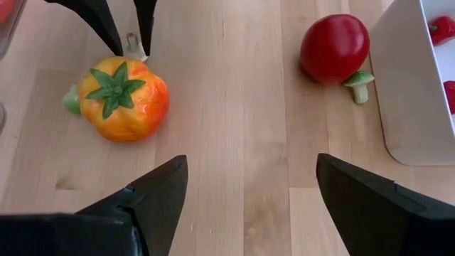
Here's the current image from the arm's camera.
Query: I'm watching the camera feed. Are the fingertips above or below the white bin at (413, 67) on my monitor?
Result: below
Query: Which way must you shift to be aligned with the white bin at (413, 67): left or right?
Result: right
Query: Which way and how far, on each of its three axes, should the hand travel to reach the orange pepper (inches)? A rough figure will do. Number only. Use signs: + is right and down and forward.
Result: [-4, -1, 4]
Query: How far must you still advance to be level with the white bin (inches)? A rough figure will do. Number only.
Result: 5
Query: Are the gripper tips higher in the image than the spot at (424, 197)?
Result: yes
